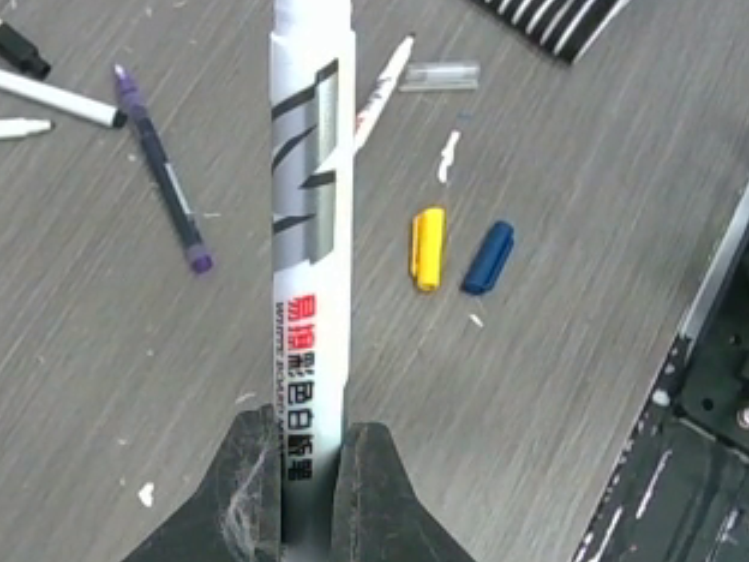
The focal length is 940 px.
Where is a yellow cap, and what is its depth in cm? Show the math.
Pixel: (426, 248)
Opposite edges: (427, 210), (427, 291)
Size in pixels = 291 − 210 = 81 px
Physical size ≈ 4.3 cm
Distance from the camera = focal length × physical size / size in pixels = 940 × 4.3 / 81 = 49.9 cm
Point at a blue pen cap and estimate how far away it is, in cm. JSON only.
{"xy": [495, 248], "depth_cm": 48.3}
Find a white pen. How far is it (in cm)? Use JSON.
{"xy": [102, 114], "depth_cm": 47.7}
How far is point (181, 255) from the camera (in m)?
0.469
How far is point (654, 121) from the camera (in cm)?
52.6
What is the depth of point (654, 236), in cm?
50.6
